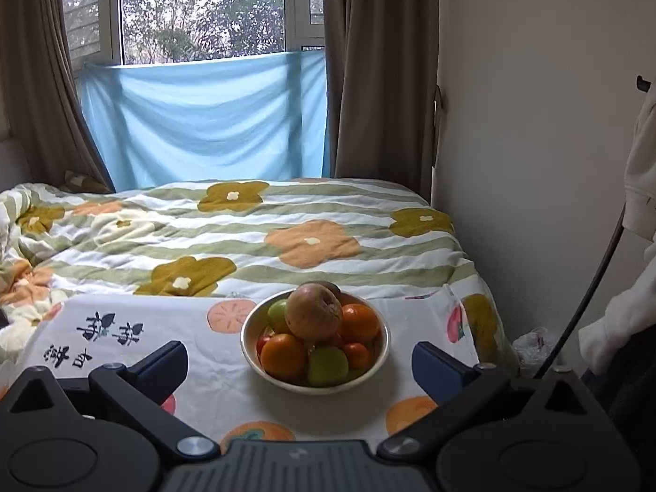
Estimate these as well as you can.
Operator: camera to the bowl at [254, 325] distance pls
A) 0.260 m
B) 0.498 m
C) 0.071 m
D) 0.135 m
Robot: B) 0.498 m
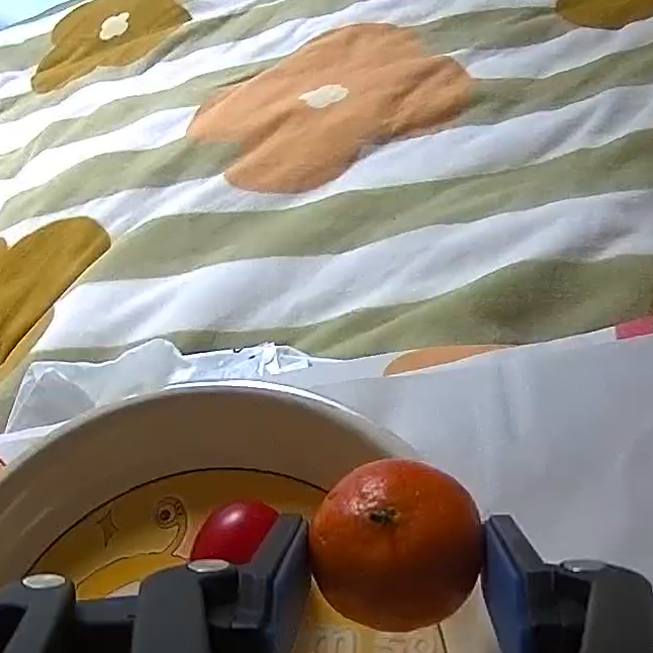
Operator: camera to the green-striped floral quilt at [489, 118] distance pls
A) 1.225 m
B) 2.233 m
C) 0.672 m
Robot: C) 0.672 m
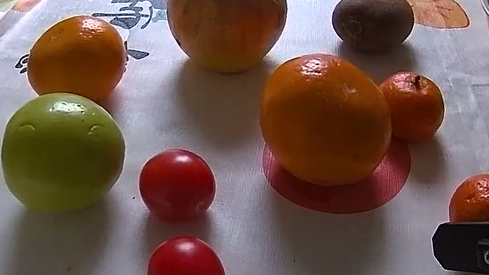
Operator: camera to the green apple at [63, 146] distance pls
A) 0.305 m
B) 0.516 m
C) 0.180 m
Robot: C) 0.180 m
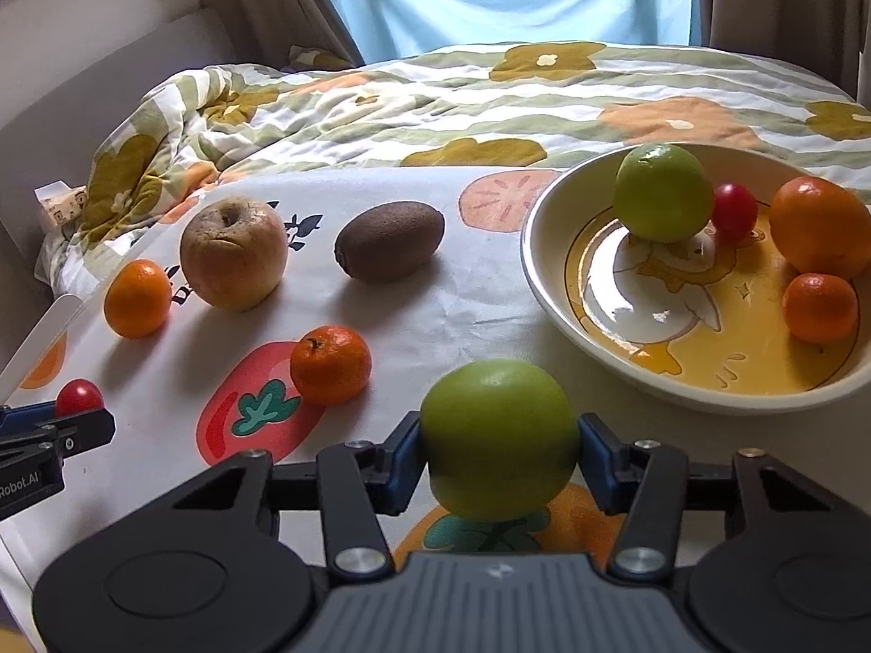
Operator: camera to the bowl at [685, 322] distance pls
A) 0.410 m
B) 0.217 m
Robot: B) 0.217 m
